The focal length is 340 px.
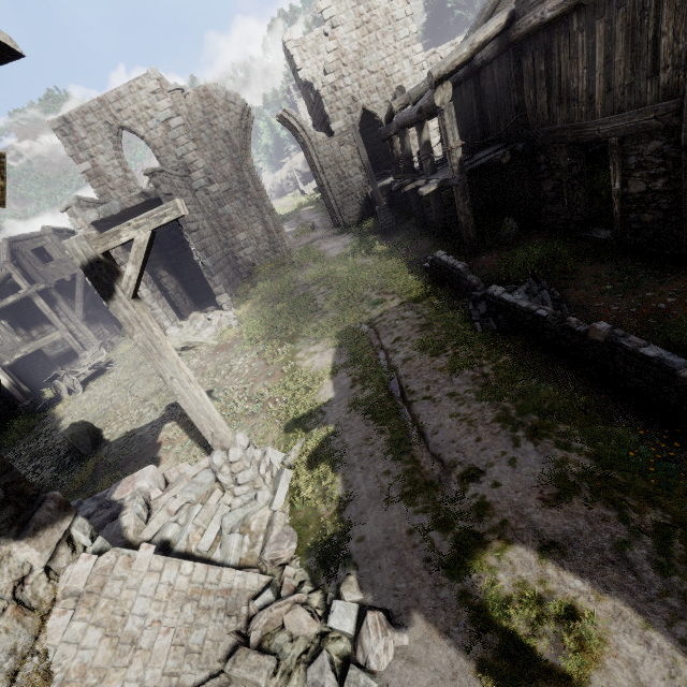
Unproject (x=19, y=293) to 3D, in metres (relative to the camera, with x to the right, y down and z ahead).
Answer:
(-17.77, -2.74, 18.86)

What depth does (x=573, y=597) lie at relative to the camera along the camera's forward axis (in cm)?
327

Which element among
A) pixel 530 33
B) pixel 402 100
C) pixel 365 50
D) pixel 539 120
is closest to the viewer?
pixel 530 33

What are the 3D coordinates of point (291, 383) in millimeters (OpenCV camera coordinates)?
(-1334, 1032, 8805)

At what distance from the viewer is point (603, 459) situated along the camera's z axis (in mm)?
4156

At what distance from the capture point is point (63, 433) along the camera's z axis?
408 inches

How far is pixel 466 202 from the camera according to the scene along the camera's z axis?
1041 centimetres

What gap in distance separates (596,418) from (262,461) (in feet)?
17.0

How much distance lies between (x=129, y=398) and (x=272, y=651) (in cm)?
1160

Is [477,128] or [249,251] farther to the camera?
[249,251]

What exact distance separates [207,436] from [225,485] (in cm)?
91

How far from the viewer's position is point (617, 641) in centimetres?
292

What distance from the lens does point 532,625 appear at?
3.24m

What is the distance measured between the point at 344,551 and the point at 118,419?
34.0 feet

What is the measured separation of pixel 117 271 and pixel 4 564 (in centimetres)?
330

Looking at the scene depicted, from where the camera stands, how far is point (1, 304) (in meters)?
19.1

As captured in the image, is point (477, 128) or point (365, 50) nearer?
point (477, 128)

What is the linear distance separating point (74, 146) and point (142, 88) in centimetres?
457

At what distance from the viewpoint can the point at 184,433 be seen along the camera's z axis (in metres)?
9.00

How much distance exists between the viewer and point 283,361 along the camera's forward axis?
10055mm

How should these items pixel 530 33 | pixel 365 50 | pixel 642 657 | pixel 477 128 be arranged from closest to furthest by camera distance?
pixel 642 657 < pixel 530 33 < pixel 477 128 < pixel 365 50

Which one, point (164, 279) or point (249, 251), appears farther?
point (249, 251)

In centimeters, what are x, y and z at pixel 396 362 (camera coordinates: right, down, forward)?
(119, 42, 766)
